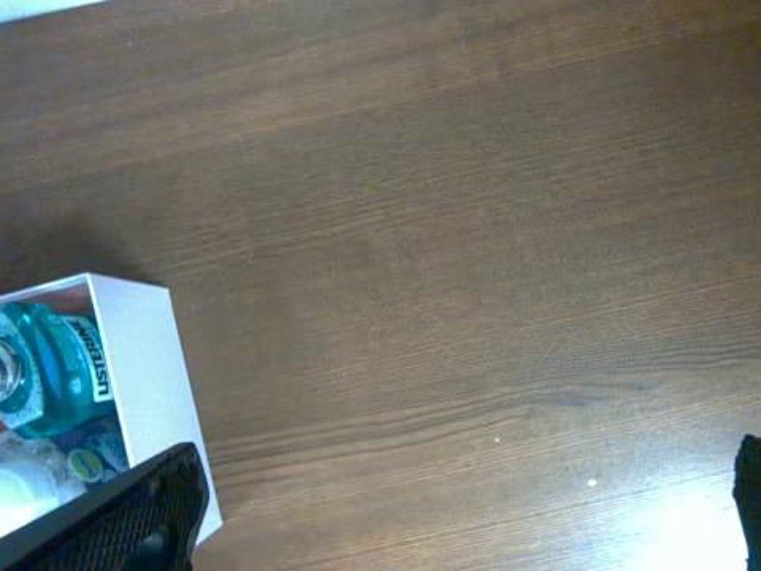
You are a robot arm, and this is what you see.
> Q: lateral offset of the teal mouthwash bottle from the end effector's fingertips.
In the left-right direction, the teal mouthwash bottle is displaced from the claw by 9.1 inches to the left.
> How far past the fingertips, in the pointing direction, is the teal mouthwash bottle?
In the pointing direction, the distance still to close between the jaws and the teal mouthwash bottle is 6.3 inches.
